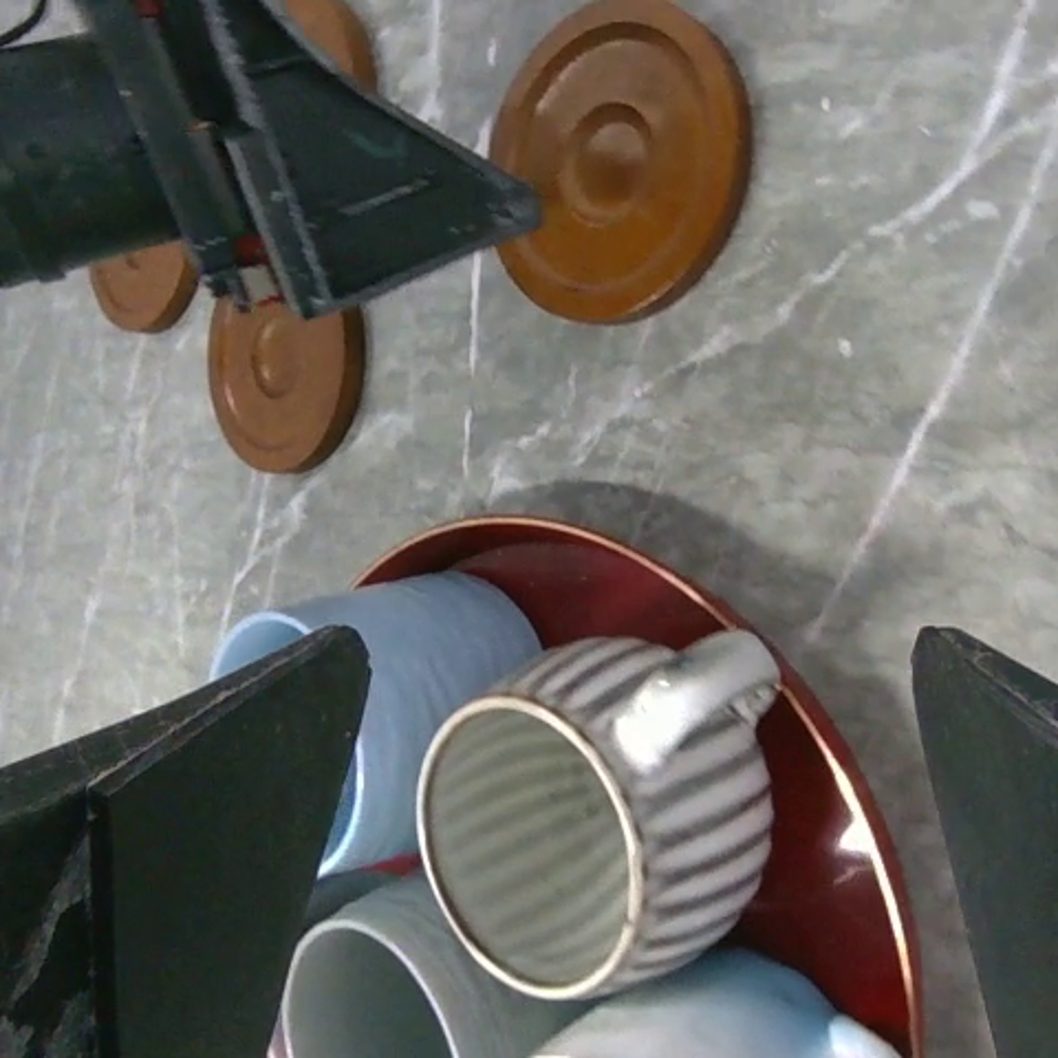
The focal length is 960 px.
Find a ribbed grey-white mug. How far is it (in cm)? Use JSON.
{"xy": [653, 783], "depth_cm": 24.8}
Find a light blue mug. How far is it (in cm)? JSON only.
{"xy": [446, 629], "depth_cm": 33.2}
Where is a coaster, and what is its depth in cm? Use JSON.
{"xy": [627, 122], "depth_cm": 32.5}
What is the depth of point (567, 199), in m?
0.340
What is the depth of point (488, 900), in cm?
28.9
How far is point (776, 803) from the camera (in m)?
0.306
